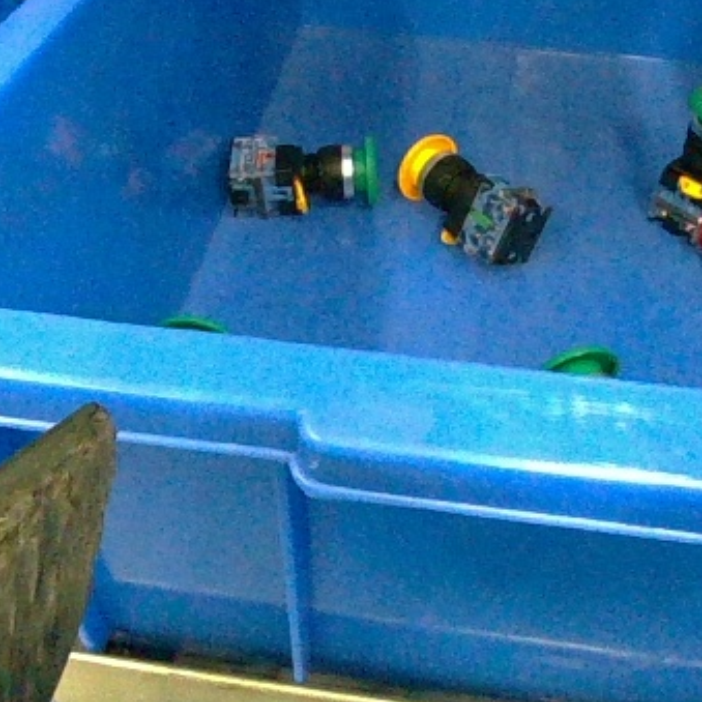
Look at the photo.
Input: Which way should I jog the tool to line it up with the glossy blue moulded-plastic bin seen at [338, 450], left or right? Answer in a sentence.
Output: Relative to the end effector, the glossy blue moulded-plastic bin seen at [338, 450] falls on the left.
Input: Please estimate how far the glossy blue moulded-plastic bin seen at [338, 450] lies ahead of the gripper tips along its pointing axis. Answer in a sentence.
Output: The approach-axis offset between the TCP and the glossy blue moulded-plastic bin seen at [338, 450] is 2.9 centimeters.
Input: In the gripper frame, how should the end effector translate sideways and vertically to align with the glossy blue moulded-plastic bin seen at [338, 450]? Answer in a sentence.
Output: The sideways and vertical offset from the gripper's axis to the glossy blue moulded-plastic bin seen at [338, 450] is 1.5 centimeters left and 2.8 centimeters down.
